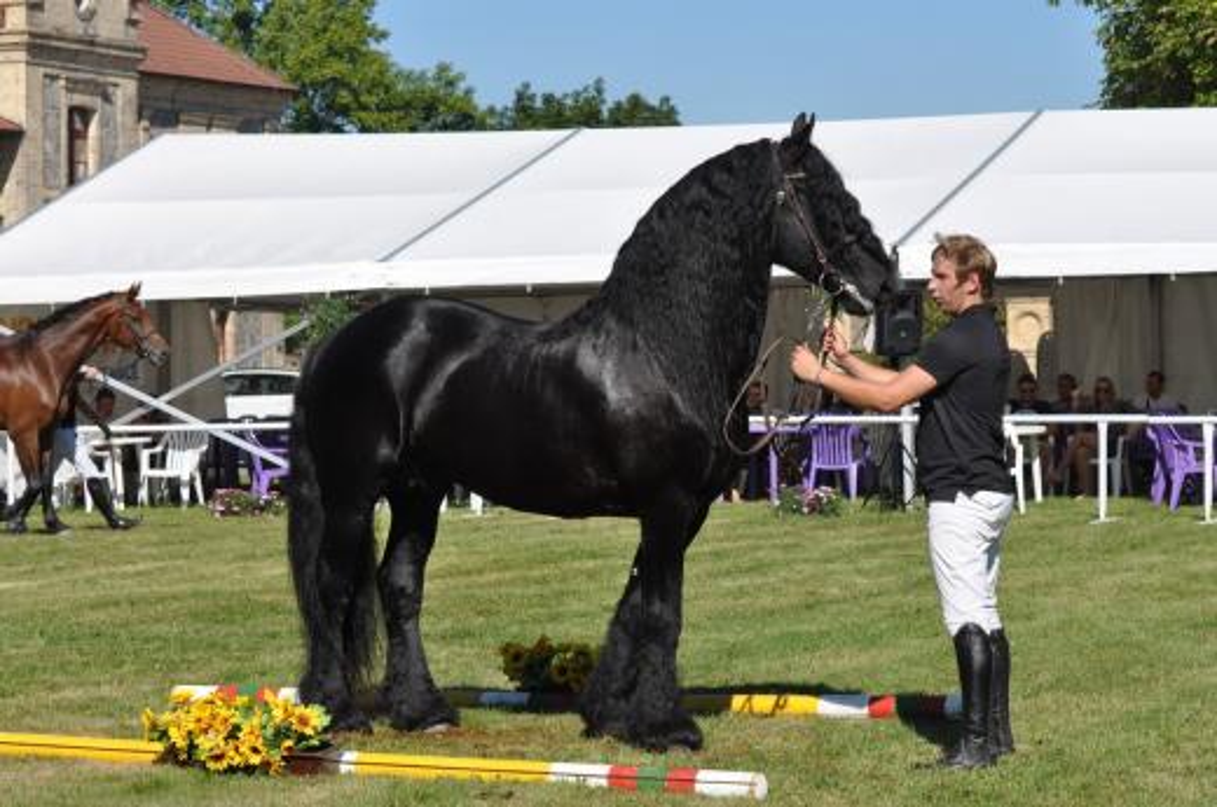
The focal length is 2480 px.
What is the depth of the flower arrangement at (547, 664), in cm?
960.2
